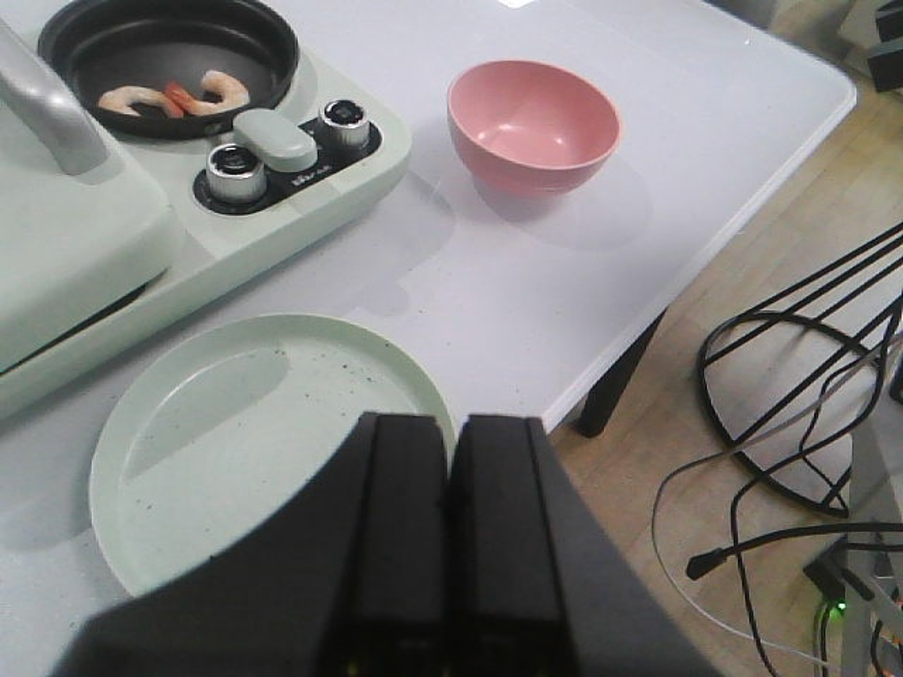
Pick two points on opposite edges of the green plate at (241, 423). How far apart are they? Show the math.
Physical size ≈ 18.0 cm
Edges: (89, 502), (405, 354)
Size in the image = √((405 - 89)² + (502 - 354)²) = 349 px
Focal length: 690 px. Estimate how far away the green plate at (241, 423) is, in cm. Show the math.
Distance = focal length · physical size / size in the image = 690 · 18.0 / 349 = 35.6 cm
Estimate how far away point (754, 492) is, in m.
1.490
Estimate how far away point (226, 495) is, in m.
0.367
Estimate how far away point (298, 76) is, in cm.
51.1
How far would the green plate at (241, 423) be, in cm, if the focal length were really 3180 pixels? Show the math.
Distance = focal length · physical size / size in the image = 3180 · 18.0 / 349 = 164.0 cm
